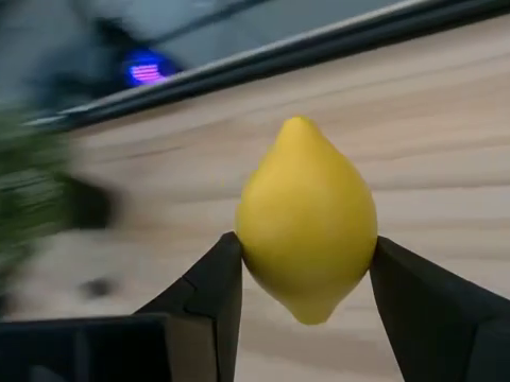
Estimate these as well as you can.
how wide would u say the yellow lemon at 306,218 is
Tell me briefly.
The yellow lemon at 306,218 is roughly 4.4 centimeters across.
